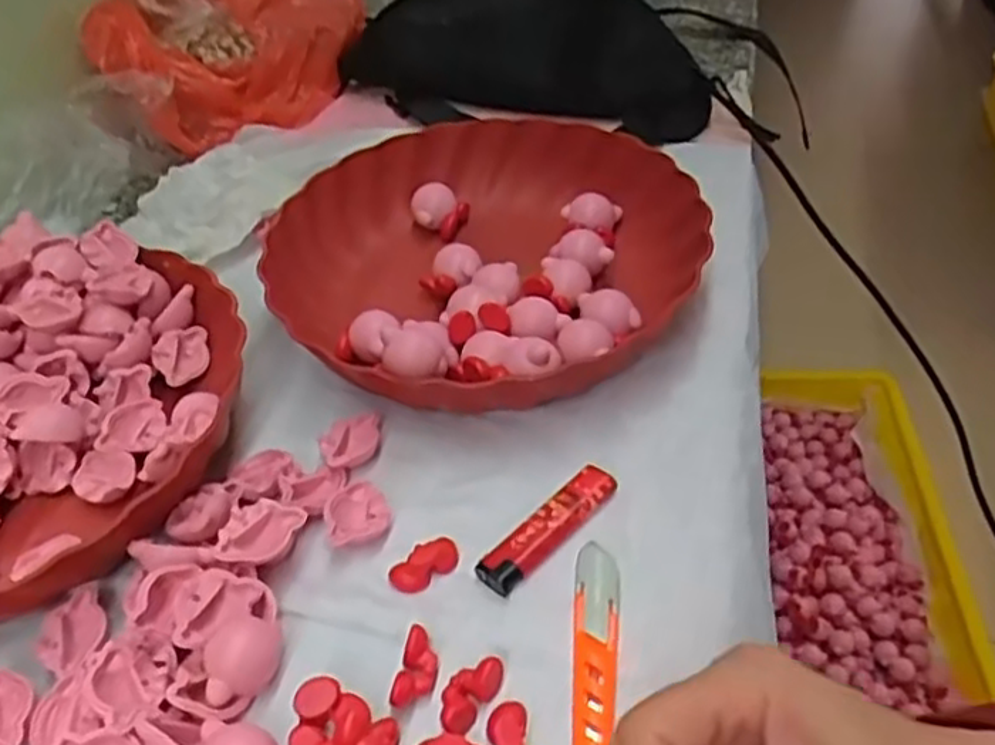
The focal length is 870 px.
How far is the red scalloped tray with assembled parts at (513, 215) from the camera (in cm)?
49.7
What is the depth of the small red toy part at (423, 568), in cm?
37.5
